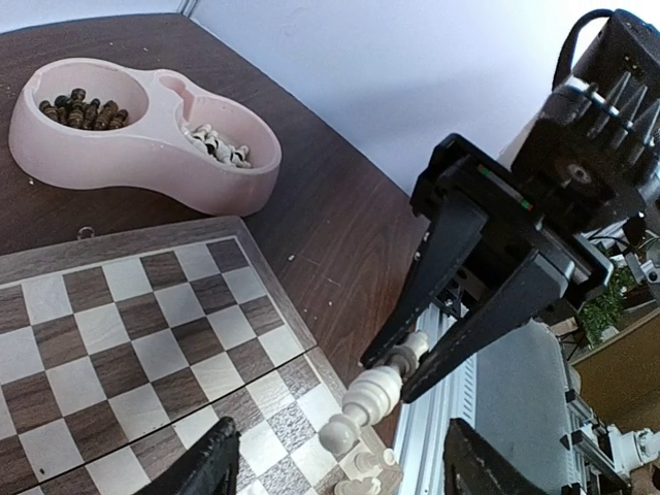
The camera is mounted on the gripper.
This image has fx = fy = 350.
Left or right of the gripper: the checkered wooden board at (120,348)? Left.
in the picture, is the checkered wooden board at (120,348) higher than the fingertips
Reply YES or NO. YES.
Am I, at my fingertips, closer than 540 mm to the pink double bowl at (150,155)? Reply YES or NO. YES.
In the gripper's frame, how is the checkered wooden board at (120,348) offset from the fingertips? 140 mm left / 41 mm down / 80 mm forward.
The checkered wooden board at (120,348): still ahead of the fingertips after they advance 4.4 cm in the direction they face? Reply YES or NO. YES.
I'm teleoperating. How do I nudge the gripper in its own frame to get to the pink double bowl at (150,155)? 175 mm left / 59 mm up / 222 mm forward.
